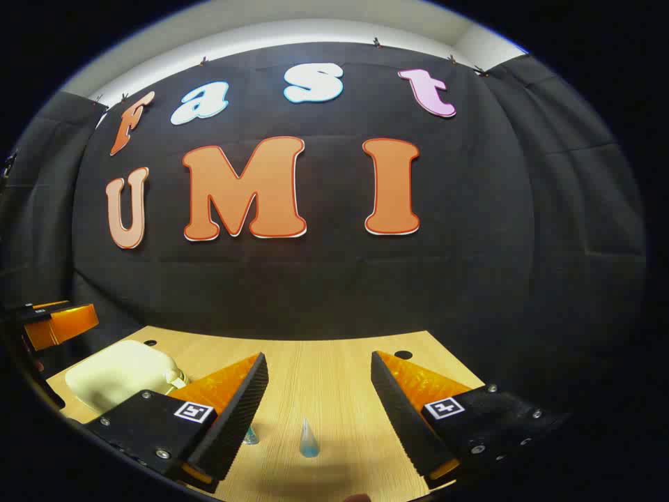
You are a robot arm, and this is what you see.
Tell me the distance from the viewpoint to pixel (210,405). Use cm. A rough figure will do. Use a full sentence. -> The camera sees pixel (210,405) at a depth of 7 cm.
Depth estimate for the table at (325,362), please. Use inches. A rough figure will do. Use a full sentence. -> From the viewpoint of this photo, the table at (325,362) is 22 in away.
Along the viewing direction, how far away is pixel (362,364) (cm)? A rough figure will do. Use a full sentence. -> Looking through the camera, pixel (362,364) is about 54 cm away.
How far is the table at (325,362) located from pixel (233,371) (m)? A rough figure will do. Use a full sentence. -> From the table at (325,362) to pixel (233,371) it is 0.53 m.
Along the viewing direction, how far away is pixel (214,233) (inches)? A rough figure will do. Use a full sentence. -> Looking through the camera, pixel (214,233) is about 23 in away.
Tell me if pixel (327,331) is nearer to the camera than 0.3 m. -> No
